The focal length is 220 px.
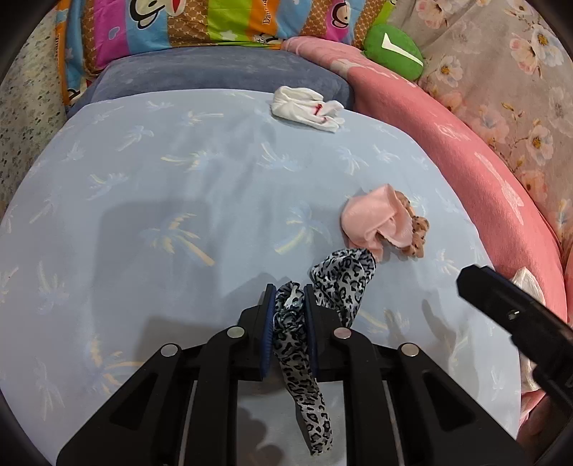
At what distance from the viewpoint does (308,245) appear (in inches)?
6.32

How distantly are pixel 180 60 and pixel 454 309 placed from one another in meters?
0.71

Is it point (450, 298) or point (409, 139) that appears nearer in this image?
point (450, 298)

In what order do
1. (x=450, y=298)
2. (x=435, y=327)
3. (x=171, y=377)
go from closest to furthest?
(x=171, y=377), (x=435, y=327), (x=450, y=298)

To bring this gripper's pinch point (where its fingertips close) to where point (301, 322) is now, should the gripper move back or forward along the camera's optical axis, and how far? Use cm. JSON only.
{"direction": "back", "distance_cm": 2.7}

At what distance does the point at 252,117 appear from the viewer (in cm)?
24.2

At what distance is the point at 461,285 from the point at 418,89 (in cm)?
99.3

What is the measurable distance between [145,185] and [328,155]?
0.623 feet

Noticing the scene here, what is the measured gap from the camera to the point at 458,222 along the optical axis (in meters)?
0.25

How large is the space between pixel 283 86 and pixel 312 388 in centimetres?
31.6

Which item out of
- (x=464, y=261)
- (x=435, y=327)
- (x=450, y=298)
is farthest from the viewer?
(x=464, y=261)

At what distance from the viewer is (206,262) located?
5.16 inches

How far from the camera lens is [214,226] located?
148mm

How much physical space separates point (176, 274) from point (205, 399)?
0.302 feet

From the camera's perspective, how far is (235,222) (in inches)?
6.06

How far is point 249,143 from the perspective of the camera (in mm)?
211

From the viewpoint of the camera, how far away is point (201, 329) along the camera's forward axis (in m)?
0.11

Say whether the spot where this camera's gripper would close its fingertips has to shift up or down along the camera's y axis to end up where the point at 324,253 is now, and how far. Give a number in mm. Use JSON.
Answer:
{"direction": "up", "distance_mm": 21}

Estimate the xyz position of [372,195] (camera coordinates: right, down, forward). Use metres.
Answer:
(0.071, -0.034, 0.181)

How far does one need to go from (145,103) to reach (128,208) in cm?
21.3

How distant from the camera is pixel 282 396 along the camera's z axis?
3.85 inches

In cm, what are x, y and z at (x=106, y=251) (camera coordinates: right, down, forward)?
(-12.8, 1.2, 11.3)

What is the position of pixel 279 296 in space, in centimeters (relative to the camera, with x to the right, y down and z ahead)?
(-0.7, 3.3, 11.3)

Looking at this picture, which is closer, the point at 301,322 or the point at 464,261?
the point at 301,322

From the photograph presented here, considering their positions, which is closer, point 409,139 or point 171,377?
point 171,377

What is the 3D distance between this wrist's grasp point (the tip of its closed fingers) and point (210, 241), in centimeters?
6.3

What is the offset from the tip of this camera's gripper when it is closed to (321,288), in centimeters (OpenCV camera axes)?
(1.9, 0.0, 0.5)
